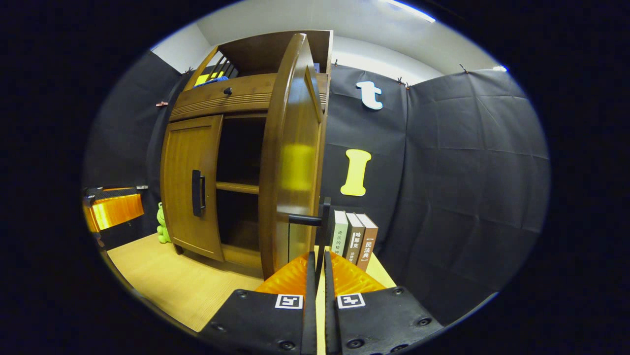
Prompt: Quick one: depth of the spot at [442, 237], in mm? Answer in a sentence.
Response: The camera sees the spot at [442, 237] at a depth of 588 millimeters.

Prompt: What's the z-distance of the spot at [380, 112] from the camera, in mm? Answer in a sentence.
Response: The distance between the lens and the spot at [380, 112] is 913 millimeters.

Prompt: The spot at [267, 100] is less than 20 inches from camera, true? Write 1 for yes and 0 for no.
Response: 1

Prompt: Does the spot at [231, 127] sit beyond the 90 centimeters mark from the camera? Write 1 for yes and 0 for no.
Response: 0

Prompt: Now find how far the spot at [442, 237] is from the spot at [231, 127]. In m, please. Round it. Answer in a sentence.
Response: The spot at [231, 127] and the spot at [442, 237] sit about 1.11 meters from each other.

